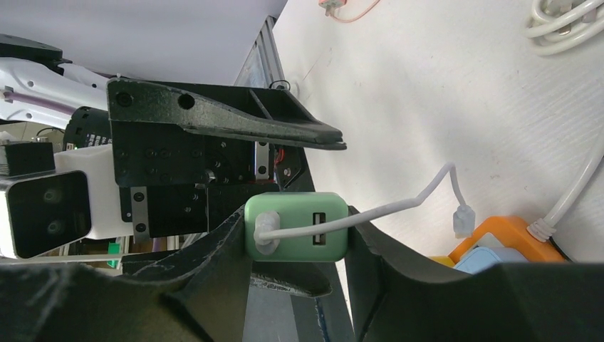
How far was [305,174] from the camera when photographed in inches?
19.31

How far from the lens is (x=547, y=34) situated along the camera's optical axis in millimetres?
228

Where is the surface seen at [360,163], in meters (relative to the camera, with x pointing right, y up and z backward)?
(0.073, 0.013, -0.387)

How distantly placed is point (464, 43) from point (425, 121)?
0.079 metres

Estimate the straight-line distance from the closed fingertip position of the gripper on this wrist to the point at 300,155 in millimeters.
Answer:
355

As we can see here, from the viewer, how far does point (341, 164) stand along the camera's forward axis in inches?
16.46

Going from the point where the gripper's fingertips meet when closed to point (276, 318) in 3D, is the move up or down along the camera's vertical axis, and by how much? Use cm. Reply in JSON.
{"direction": "down", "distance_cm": 22.6}

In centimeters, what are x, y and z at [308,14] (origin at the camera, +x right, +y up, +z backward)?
(1.0, 28.2, -54.4)

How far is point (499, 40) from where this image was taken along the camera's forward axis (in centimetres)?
26.2

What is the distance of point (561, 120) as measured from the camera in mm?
220

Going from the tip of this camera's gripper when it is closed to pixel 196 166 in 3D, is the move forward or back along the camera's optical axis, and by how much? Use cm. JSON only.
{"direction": "forward", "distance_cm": 4.9}

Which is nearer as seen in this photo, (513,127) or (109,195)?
(109,195)

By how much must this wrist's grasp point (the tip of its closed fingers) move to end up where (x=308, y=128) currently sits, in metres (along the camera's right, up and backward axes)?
(0.004, 0.041, -0.010)

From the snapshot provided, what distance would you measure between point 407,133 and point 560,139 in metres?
0.136

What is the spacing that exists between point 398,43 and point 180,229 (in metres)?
0.310

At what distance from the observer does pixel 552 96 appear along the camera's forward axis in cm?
22.6

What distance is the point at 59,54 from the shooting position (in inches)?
15.30

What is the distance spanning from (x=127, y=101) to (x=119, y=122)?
0.053ft

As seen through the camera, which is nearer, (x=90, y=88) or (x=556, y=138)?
(x=556, y=138)

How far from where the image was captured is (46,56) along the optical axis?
14.23 inches

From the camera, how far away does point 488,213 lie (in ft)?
0.836

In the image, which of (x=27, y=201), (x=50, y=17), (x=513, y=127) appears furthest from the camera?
(x=50, y=17)

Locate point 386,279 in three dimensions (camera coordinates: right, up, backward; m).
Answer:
(0.020, -0.025, -0.071)

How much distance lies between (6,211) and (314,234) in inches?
6.08

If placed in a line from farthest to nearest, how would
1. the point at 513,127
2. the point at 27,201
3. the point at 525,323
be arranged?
the point at 513,127 → the point at 27,201 → the point at 525,323

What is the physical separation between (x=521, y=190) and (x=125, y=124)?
0.916 feet

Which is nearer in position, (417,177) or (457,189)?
(457,189)
